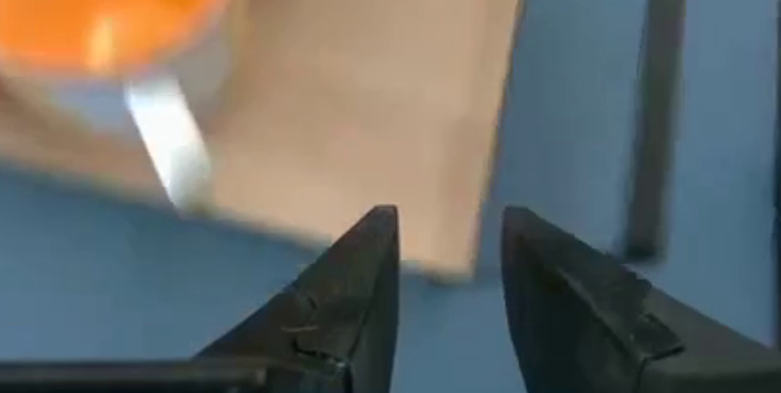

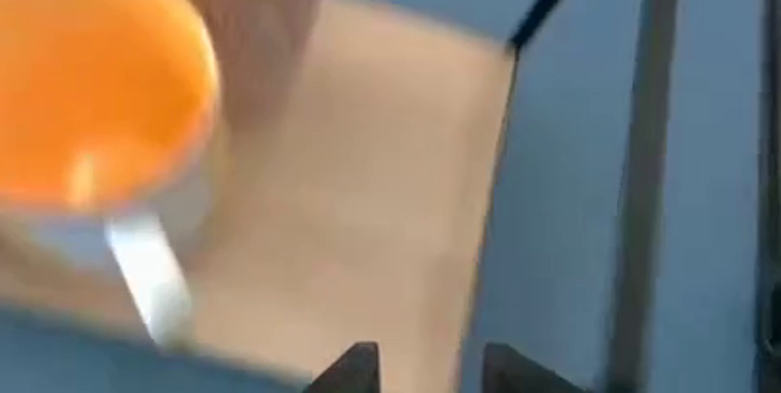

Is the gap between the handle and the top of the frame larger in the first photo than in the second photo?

no

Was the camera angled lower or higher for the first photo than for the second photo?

lower

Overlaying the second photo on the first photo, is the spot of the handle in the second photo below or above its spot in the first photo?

below

